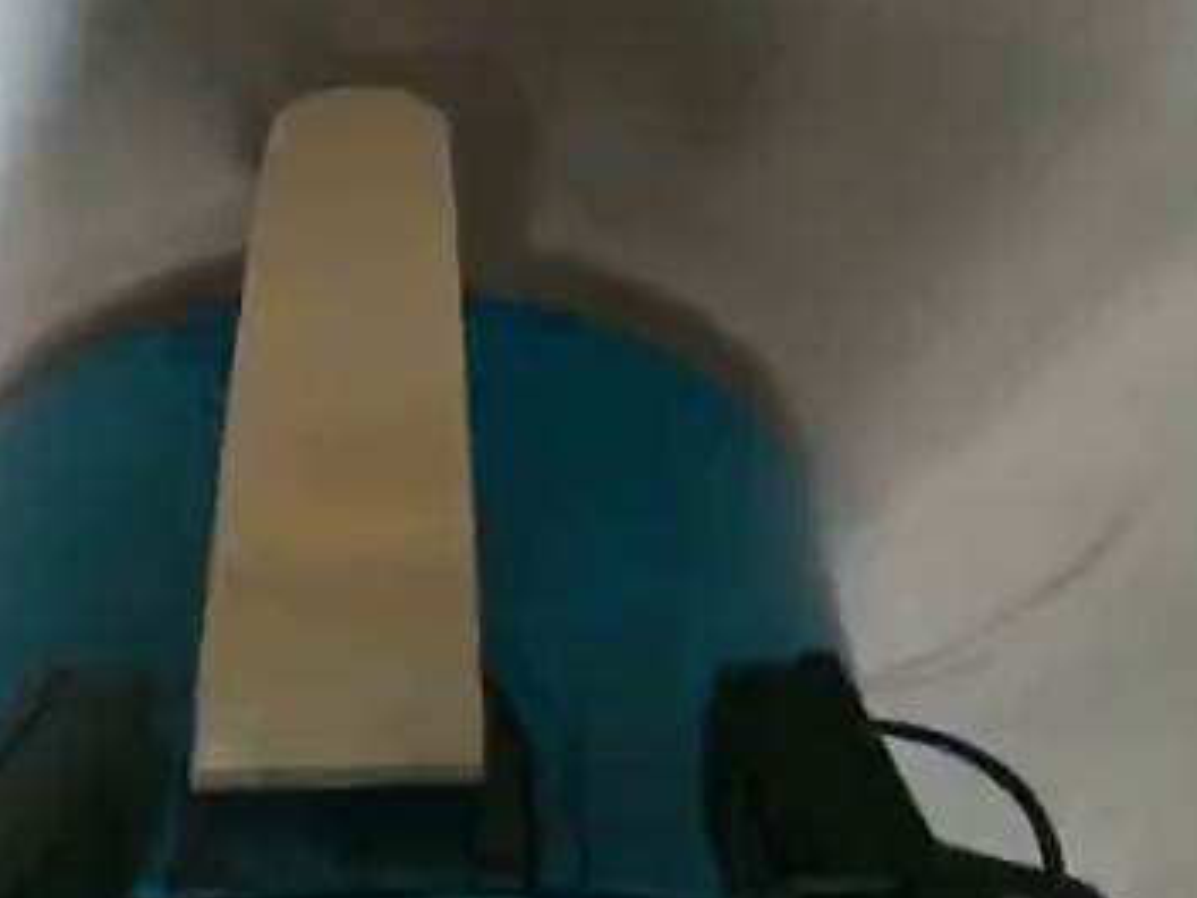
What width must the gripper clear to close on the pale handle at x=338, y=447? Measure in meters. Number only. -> 0.034
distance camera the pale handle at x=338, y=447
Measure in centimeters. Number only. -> 17.9
